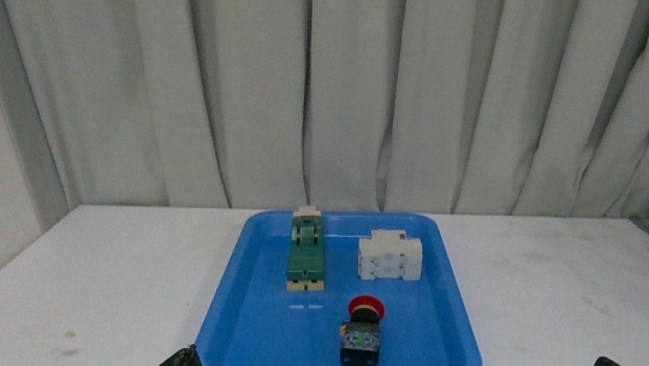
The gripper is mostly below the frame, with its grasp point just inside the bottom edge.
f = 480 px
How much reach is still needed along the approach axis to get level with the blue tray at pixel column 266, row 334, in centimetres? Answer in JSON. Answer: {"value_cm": 31.4}
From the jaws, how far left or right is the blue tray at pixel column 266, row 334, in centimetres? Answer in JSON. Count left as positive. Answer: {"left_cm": 9.0}
